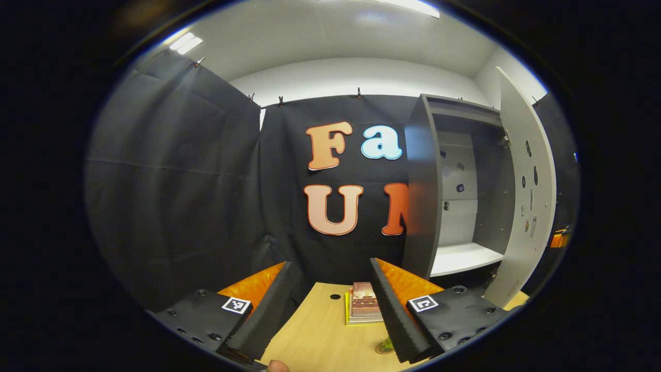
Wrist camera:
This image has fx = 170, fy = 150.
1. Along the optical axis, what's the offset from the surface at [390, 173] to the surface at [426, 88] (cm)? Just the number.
35.1
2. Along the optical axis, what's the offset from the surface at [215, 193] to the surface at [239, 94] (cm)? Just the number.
12.1
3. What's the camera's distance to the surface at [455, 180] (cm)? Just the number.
62.3
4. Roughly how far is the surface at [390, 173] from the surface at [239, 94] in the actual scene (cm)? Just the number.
102.8
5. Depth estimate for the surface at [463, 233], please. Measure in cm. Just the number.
58.0
